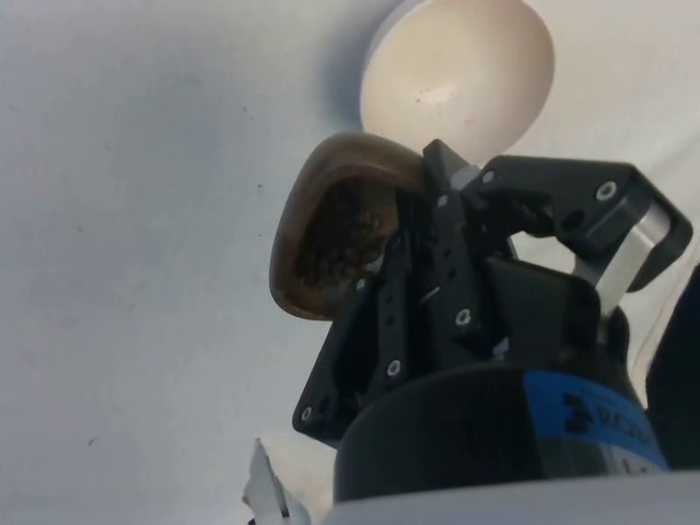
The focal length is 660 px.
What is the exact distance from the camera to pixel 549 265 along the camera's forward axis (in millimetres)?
580

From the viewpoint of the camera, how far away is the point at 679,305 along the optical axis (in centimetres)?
66.5

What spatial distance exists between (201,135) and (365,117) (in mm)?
116

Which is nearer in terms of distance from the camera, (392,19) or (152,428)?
(392,19)

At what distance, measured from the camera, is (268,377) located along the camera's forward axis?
0.61m

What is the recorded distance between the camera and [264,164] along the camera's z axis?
46.1 cm

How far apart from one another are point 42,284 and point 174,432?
214mm

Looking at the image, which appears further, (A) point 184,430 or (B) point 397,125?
(A) point 184,430

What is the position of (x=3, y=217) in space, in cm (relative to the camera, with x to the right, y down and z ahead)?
(-23.3, -3.9, 45.0)

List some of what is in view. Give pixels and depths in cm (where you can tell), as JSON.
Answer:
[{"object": "bowl", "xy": [459, 71], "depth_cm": 43.1}, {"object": "brown cup", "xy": [329, 224]}]

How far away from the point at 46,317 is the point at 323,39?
0.30 m

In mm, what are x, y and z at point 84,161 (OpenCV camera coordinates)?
(-173, -73, 433)

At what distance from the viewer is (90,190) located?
1.473ft

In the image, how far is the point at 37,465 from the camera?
2.077 feet

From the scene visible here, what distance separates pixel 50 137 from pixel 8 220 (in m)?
0.07

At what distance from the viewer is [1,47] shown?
1.233ft

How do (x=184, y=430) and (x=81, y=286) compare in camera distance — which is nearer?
(x=81, y=286)

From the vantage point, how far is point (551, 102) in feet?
1.54
